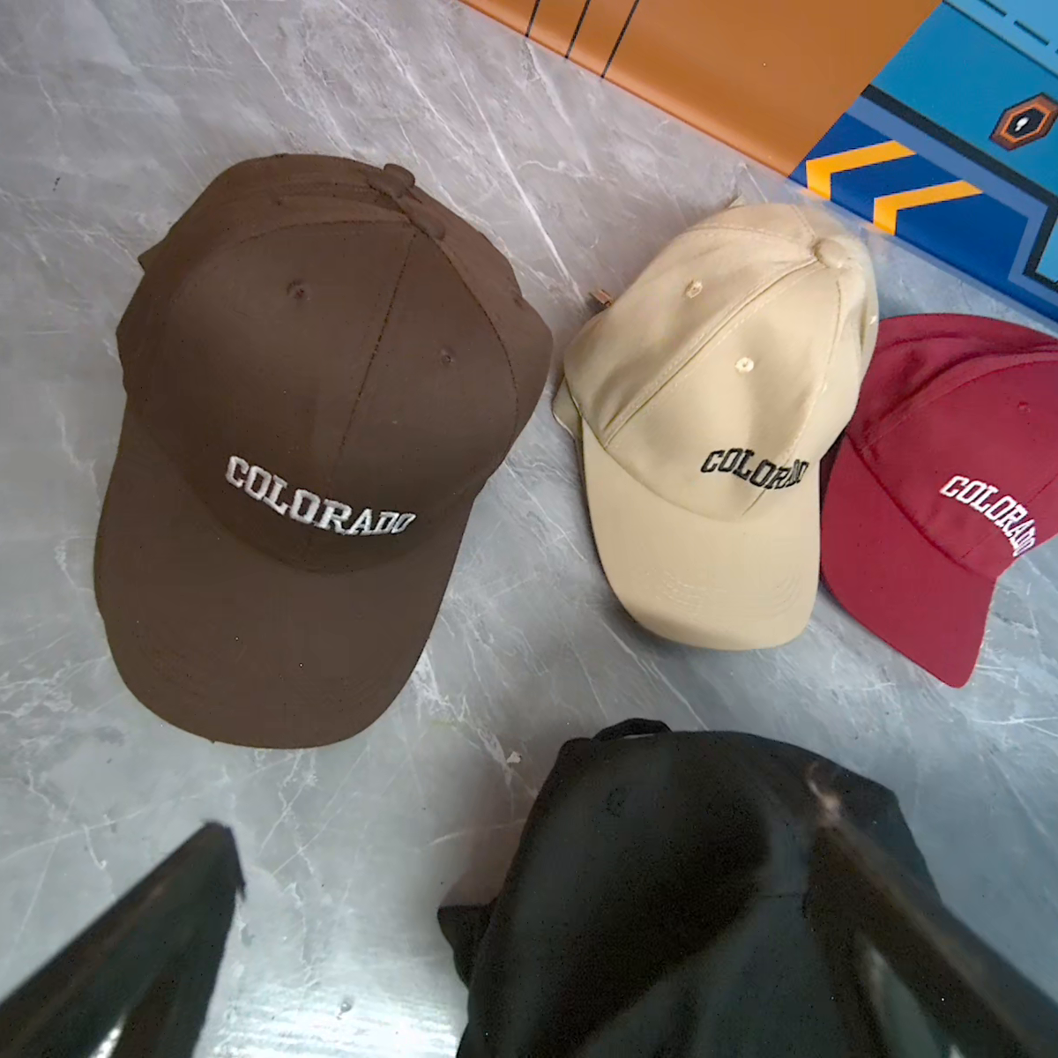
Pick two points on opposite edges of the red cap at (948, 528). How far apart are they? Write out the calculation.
Actual span: about 23.7 cm
Edges: (906, 655), (1017, 325)
Span in pixels = sqrt((1017 - 906)^2 + (655 - 325)^2) = 348 px
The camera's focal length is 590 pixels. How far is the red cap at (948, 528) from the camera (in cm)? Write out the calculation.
Depth = focal length * actual span / span in pixels = 590 * 23.7 / 348 = 40.2 cm
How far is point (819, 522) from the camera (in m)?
0.441
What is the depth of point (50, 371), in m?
0.301
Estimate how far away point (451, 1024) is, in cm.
28.1
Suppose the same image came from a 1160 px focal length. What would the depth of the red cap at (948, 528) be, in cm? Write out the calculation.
Depth = focal length * actual span / span in pixels = 1160 * 23.7 / 348 = 79.0 cm
